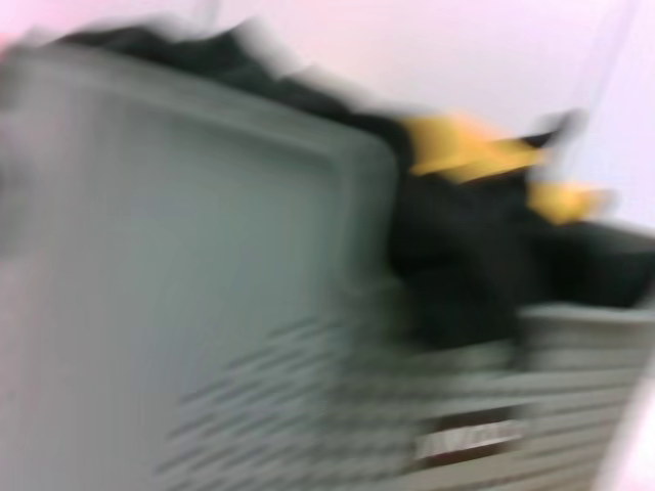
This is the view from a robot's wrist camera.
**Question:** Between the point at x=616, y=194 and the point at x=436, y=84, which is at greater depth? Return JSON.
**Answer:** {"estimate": "point at x=616, y=194"}

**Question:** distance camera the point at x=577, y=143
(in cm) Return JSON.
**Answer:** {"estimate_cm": 60.4}

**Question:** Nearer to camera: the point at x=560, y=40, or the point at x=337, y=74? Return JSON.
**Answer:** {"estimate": "point at x=337, y=74"}

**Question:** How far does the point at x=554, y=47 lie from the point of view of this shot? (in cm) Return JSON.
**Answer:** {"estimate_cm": 56.0}

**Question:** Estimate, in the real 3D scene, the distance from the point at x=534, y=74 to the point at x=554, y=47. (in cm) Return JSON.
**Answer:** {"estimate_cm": 3.0}

